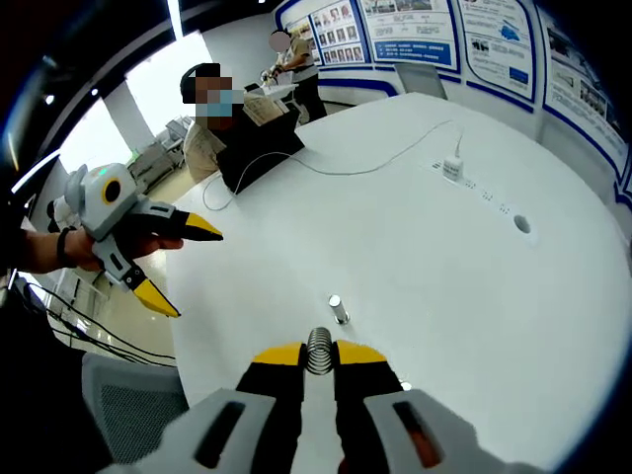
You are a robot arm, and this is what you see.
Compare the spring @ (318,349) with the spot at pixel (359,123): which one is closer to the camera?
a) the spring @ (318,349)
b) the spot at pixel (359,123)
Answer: a
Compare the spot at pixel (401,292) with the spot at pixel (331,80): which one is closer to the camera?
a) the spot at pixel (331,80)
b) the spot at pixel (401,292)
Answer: b
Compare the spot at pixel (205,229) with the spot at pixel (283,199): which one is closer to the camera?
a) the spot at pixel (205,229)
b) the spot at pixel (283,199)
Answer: a
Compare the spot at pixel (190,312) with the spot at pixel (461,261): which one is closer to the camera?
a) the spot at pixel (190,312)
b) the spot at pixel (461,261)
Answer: b
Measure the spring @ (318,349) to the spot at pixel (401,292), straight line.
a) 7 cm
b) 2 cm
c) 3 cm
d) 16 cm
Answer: d
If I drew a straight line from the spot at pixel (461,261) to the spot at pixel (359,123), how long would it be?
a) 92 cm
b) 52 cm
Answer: b
